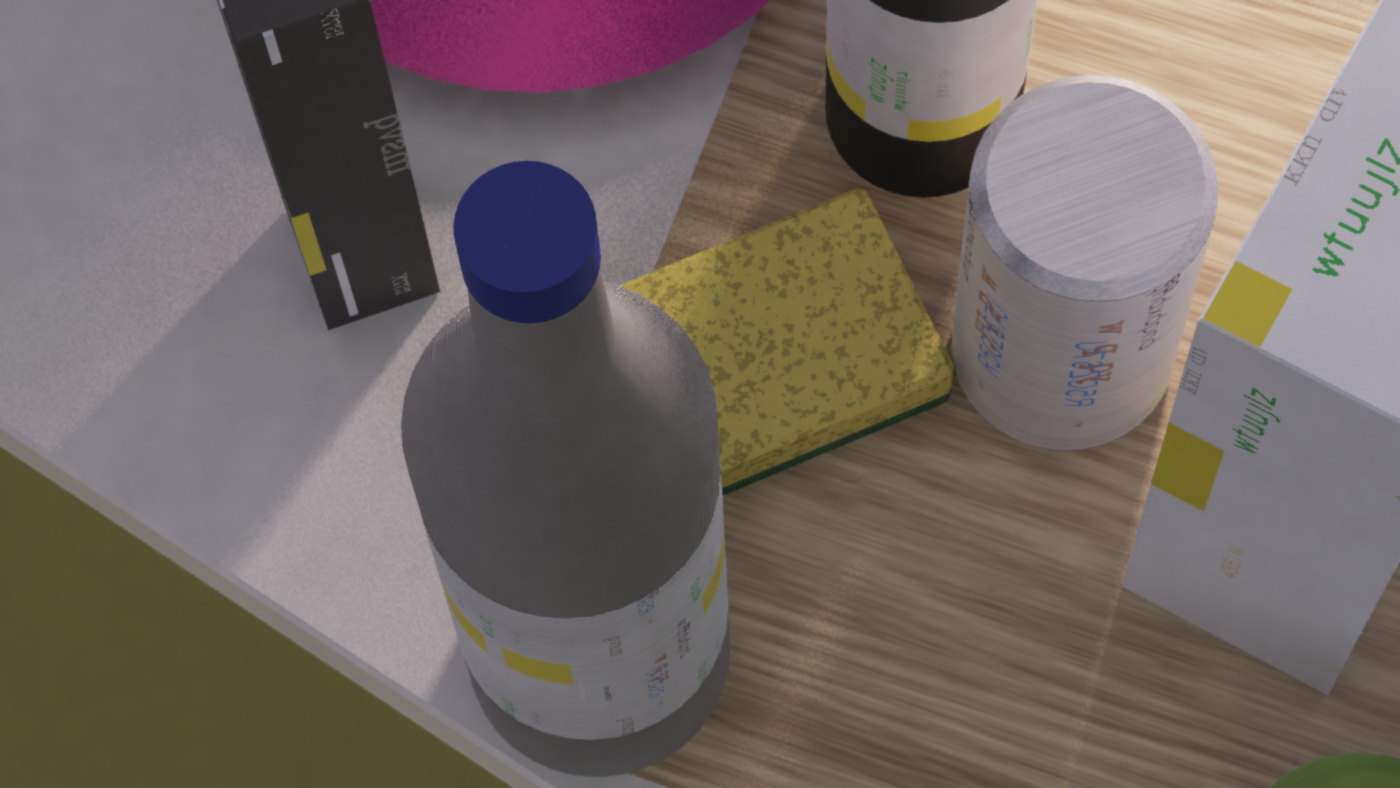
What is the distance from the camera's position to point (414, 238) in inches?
39.44

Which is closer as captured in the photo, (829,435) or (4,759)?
(829,435)

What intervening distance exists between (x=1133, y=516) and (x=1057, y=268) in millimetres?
128

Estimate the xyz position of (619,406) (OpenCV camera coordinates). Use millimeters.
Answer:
(-18, 3, 785)

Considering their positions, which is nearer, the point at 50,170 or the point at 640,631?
the point at 640,631

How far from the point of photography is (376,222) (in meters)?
0.983

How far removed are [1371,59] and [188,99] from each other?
0.395 metres

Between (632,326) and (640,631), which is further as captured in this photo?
(640,631)

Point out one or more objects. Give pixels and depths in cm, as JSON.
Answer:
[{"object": "sponge", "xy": [804, 336], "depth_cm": 100.8}, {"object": "bottle", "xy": [570, 488], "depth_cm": 79.3}]

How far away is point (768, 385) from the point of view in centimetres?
100.3

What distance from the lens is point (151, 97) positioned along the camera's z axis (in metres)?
1.069

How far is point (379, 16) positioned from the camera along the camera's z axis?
106.0 cm

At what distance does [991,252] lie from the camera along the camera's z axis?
0.917 m

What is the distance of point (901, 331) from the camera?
1008mm

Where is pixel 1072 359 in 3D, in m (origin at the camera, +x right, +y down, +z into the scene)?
(0.102, -0.009, 0.948)

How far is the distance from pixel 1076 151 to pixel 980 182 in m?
0.027

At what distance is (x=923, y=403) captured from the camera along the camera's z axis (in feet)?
3.336

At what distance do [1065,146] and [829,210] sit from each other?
4.67 inches
